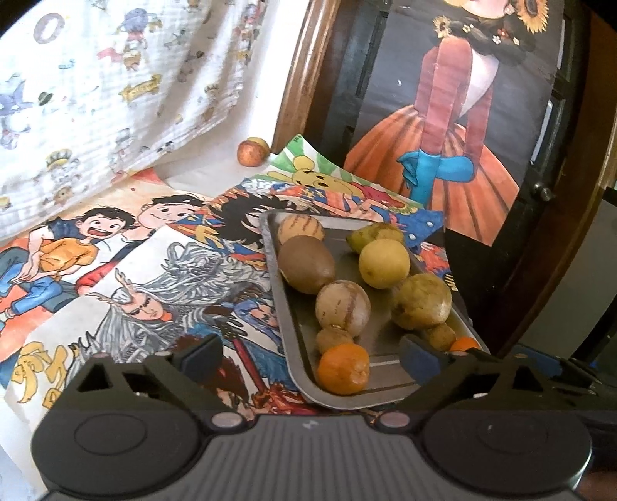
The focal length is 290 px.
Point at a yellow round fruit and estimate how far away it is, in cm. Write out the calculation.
Pixel: (384, 259)
Opposite edges: (384, 238), (384, 288)
Apparent span = 288 - 238 = 50 px
Real span ≈ 5.4 cm
Distance = focal length · real span / apparent span = 290 · 5.4 / 50 = 31.3 cm
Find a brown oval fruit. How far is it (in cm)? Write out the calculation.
Pixel: (305, 261)
Opposite edges: (285, 280), (326, 247)
Apparent span = √((326 - 285)² + (280 - 247)²) = 53 px
Real span ≈ 4.8 cm
Distance = focal length · real span / apparent span = 290 · 4.8 / 53 = 26.3 cm
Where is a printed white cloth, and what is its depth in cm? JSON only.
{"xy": [106, 86], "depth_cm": 21.3}
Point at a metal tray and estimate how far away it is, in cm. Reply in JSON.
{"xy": [388, 385], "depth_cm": 20.2}
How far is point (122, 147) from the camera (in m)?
0.290
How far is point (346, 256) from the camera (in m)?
0.359
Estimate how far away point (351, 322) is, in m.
0.222
